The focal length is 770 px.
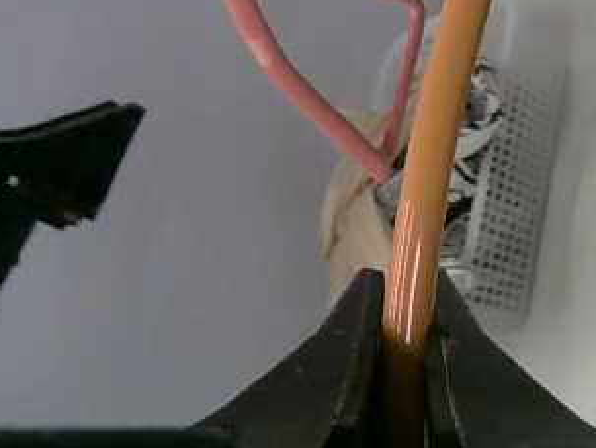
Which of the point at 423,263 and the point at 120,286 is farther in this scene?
the point at 120,286

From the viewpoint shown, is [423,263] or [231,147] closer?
[423,263]

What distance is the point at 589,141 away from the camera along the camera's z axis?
68.2 centimetres

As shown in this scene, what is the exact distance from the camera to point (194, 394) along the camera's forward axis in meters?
0.938

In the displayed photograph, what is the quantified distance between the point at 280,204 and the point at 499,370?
2.792 feet

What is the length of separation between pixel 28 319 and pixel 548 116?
22.87 inches

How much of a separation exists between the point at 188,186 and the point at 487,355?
0.822m

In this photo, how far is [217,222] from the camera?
91.9 centimetres

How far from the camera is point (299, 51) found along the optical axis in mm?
924

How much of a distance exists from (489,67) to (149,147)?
408 mm

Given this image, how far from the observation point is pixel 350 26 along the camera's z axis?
93.9cm

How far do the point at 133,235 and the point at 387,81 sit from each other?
339 millimetres

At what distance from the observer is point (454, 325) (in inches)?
4.19

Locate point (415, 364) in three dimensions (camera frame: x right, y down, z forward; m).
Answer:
(0.016, 0.019, 0.101)

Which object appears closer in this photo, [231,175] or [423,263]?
[423,263]

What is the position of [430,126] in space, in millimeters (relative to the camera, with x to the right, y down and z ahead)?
(19, -14, 109)

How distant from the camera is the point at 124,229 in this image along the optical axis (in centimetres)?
88.7

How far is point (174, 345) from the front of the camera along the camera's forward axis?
3.027ft

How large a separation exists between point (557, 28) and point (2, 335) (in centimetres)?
66.6

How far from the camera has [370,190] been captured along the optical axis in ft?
2.216

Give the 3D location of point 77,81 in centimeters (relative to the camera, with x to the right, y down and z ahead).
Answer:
(-23.1, -15.3, 85.0)
